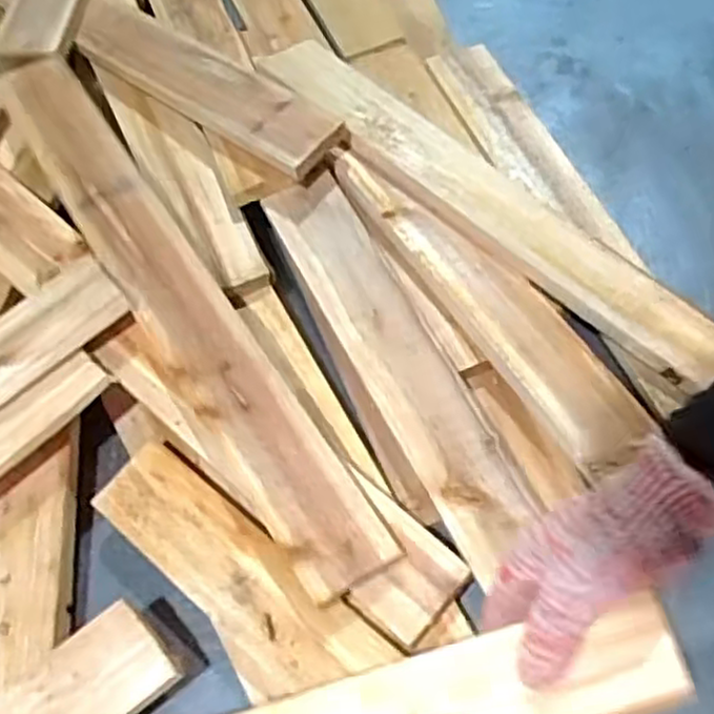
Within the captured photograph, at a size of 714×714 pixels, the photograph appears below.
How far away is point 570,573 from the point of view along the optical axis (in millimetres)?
363

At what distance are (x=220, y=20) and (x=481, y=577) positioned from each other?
21.27 inches

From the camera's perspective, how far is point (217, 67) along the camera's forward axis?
668mm

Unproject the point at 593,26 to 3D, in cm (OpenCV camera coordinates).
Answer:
(22.7, -31.5, 75.2)

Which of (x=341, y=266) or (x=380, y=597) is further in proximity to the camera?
(x=341, y=266)

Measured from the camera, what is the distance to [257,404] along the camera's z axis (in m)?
0.515

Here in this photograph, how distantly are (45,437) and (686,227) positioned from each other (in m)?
0.505

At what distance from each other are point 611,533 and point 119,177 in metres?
0.443

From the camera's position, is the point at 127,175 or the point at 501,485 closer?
the point at 501,485

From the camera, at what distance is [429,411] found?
0.520 metres

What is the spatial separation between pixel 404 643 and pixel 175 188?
1.298 ft

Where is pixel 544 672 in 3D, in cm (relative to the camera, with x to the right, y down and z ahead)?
(9.0, 15.2, 36.4)

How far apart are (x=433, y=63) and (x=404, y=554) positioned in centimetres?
45.6

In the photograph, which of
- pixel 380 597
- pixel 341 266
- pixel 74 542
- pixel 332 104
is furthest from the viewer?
pixel 332 104

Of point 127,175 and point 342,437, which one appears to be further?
point 127,175

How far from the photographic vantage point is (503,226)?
588 millimetres

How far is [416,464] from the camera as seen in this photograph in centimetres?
50.3

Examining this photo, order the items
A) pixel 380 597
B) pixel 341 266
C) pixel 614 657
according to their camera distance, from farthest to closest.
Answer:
pixel 341 266
pixel 380 597
pixel 614 657

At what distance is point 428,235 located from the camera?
59.4 centimetres

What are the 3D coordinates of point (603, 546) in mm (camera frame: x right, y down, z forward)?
(116, 89, 358)

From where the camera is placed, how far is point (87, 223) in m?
0.592

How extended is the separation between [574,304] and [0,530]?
41.8cm

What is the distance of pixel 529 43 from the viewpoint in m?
0.764
